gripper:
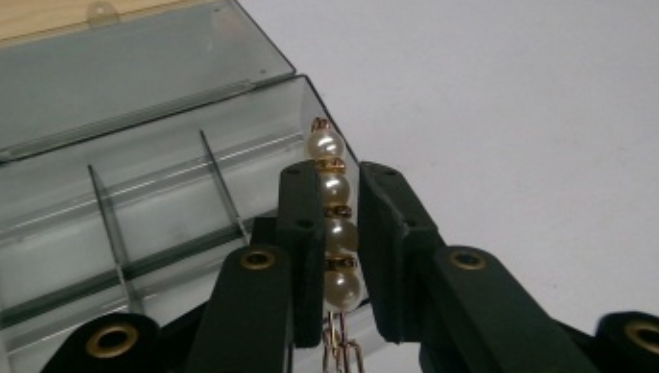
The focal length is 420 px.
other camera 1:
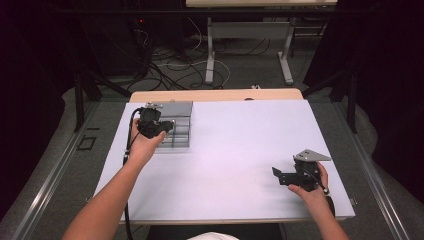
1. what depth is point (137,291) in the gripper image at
About 20.0 centimetres
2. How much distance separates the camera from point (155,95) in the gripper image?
About 24.0 centimetres
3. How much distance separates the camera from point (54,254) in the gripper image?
About 20.1 centimetres
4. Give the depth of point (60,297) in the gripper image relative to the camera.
About 19.2 centimetres
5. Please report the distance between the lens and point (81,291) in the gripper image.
About 19.4 centimetres
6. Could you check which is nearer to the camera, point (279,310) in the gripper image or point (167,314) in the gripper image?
Point (279,310) in the gripper image
